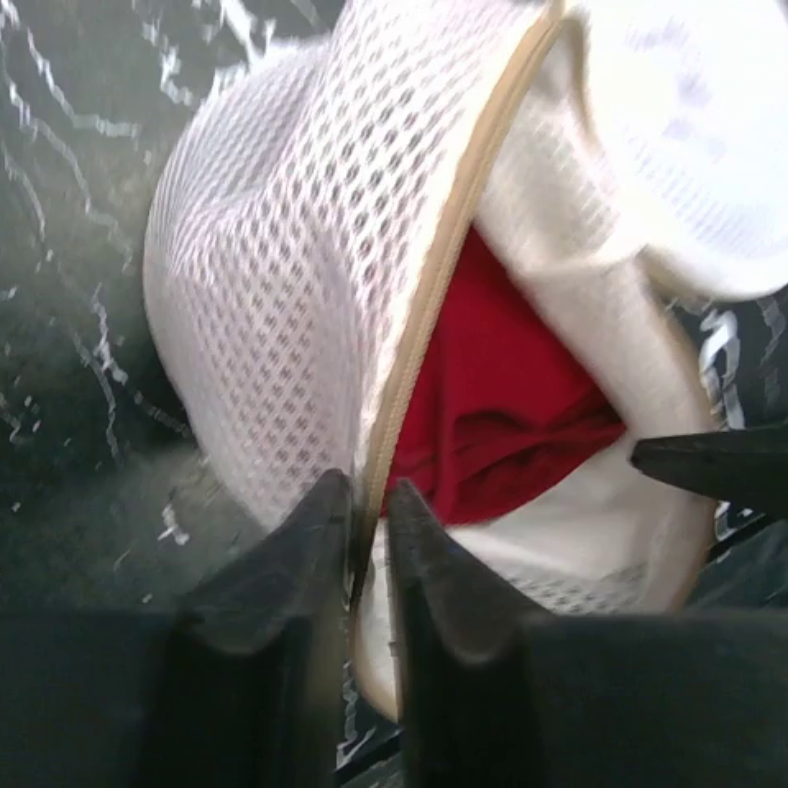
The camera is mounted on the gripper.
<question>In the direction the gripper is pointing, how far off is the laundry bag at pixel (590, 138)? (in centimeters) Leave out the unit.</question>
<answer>10.7</answer>
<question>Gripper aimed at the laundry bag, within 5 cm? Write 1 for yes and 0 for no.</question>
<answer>0</answer>
